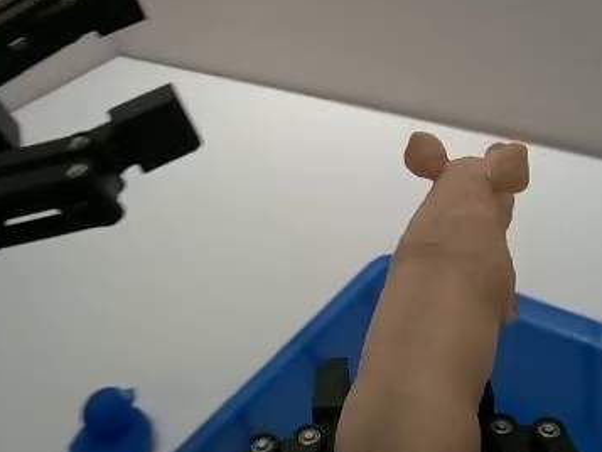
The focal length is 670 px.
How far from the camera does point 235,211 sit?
0.576 meters

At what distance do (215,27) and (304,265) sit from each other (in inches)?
16.51

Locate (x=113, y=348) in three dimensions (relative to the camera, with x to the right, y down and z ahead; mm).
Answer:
(-131, 86, 491)

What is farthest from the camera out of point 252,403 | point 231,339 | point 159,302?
point 159,302

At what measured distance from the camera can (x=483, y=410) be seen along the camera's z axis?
0.147 m

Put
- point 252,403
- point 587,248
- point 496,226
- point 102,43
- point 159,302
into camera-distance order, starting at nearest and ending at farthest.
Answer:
1. point 496,226
2. point 252,403
3. point 587,248
4. point 159,302
5. point 102,43

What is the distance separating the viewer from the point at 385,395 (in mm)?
134

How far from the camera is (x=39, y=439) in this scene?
0.444 metres

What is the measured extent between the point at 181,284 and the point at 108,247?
102 millimetres

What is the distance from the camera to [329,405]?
15.2cm

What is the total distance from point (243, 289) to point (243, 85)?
1.129 ft

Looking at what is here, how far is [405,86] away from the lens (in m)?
0.624

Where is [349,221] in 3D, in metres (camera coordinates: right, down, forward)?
(0.039, -0.003, 0.522)

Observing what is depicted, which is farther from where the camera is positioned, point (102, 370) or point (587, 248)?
point (102, 370)

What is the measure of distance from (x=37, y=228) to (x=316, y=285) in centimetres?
30.8

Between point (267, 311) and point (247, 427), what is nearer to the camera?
point (247, 427)

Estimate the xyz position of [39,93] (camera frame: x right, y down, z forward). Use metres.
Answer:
(-0.342, -0.176, 0.917)

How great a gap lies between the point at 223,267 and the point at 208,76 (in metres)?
0.364

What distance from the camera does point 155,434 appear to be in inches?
16.47

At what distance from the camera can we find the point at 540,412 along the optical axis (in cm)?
33.7

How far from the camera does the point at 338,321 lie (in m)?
0.343

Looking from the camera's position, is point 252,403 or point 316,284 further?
point 316,284

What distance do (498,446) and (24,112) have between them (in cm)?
87.9
